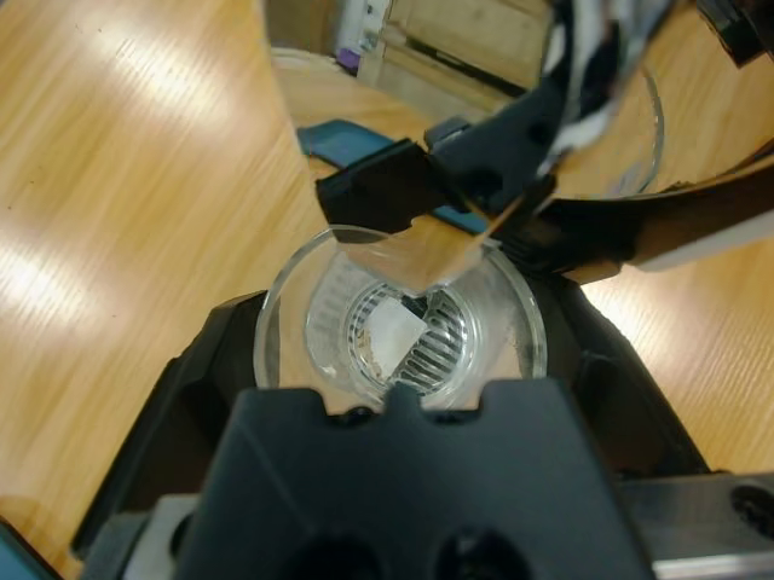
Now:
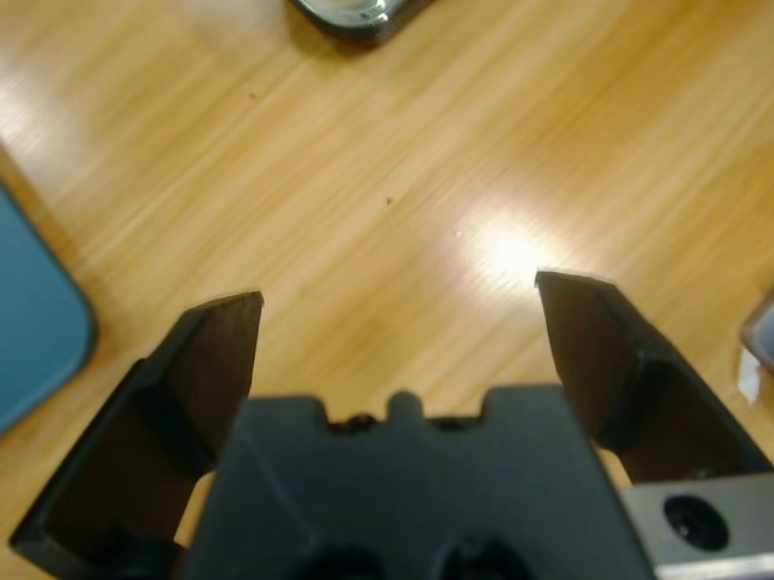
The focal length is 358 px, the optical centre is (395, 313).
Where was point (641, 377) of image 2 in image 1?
on the gripper
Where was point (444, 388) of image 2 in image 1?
out of view
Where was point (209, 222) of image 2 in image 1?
out of view
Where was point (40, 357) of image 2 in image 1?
out of view
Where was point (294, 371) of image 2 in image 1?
out of view
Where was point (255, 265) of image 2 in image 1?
out of view
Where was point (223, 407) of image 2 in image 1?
on the gripper
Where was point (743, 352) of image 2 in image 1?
out of view
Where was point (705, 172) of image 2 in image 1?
out of view
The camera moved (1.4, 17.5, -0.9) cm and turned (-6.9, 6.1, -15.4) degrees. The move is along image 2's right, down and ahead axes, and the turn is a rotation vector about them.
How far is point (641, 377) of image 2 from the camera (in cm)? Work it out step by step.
Same point in image 1: it moves with the camera, so can't triangulate
Estimated depth: about 7.3 cm
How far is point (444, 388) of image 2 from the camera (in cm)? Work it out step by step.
Same point in image 1: out of view, so can't triangulate
Estimated depth: about 21.6 cm
